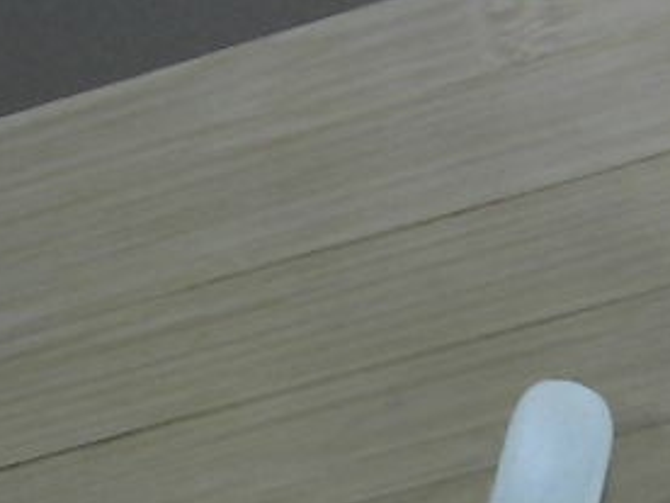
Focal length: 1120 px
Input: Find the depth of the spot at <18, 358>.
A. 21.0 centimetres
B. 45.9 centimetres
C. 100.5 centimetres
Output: A
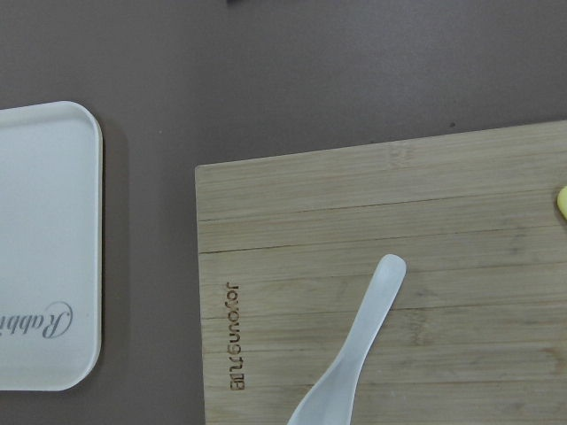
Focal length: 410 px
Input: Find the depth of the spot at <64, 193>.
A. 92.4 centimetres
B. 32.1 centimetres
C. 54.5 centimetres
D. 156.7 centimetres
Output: B
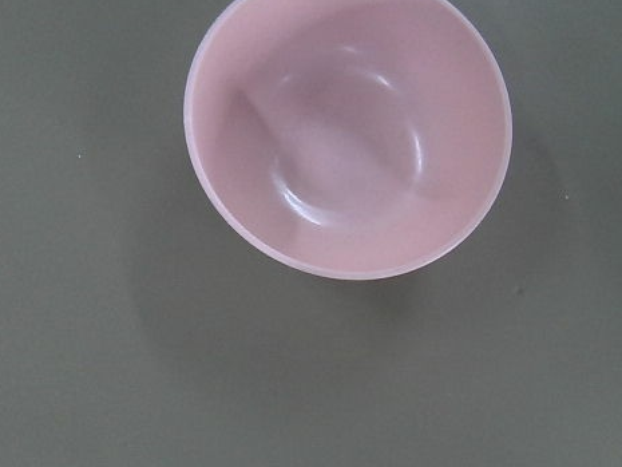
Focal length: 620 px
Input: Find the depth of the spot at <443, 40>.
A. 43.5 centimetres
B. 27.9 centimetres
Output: B
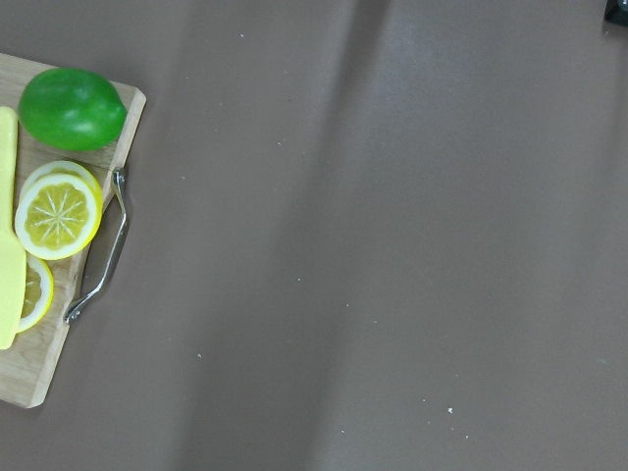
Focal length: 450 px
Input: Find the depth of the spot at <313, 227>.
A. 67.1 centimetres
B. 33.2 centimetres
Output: B
